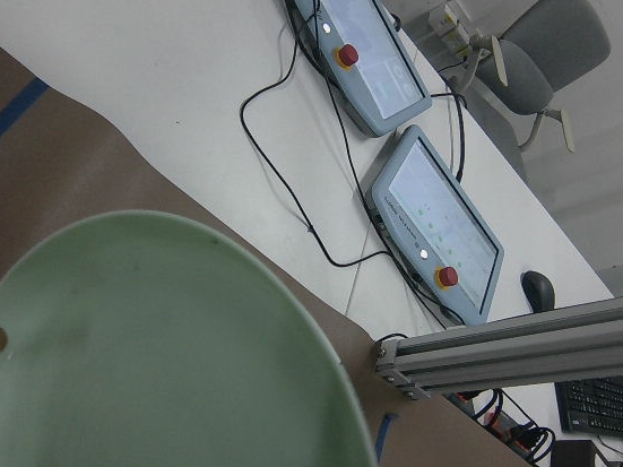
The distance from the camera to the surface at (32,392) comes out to 21.1 centimetres.
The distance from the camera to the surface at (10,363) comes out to 21.1 centimetres.
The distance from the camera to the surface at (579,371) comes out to 40.7 centimetres.
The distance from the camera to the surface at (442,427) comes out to 55.4 centimetres.
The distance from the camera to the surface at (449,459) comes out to 55.0 centimetres.
